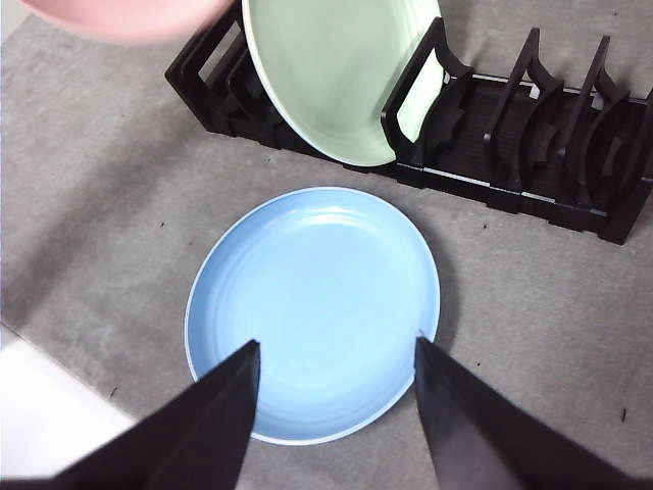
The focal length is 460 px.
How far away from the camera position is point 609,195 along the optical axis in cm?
32.4

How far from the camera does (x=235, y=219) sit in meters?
0.430

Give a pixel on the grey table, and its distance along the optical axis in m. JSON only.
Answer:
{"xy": [103, 204], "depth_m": 0.488}

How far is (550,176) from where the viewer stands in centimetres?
34.4

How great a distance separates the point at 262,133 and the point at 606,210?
0.298m

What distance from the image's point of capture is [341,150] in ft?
1.147

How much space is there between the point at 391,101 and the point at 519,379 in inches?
8.46

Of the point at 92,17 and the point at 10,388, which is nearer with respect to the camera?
the point at 92,17

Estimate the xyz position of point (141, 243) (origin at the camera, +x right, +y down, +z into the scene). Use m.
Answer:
(-0.188, 0.000, 0.449)

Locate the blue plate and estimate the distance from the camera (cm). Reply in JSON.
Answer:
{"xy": [310, 306], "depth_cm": 36.3}

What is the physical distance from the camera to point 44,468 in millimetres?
370

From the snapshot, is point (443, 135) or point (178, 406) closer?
point (178, 406)

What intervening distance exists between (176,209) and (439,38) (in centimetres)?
28.8

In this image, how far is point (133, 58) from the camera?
59.3 centimetres

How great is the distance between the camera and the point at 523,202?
0.345 meters

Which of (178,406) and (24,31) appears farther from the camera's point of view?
(24,31)

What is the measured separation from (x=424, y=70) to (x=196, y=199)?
0.807 ft

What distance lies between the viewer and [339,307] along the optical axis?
356 mm

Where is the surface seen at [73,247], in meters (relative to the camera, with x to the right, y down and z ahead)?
(-0.265, 0.004, 0.471)

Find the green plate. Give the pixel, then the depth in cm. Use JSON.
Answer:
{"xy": [338, 71], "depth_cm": 36.8}

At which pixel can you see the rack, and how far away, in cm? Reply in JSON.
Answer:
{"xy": [531, 134], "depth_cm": 36.1}
